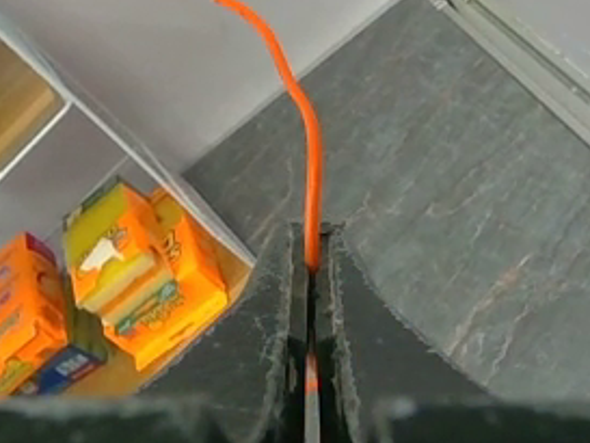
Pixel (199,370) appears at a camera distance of 0.088 meters.
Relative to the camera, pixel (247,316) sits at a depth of 0.104 meters.
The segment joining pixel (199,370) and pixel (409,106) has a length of 0.691 meters.
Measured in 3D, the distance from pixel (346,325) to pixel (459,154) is 0.609 meters.
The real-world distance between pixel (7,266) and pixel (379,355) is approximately 0.725 meters.
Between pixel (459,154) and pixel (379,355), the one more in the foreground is pixel (379,355).
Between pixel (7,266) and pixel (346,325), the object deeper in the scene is pixel (7,266).
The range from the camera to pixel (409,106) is 0.759 meters.
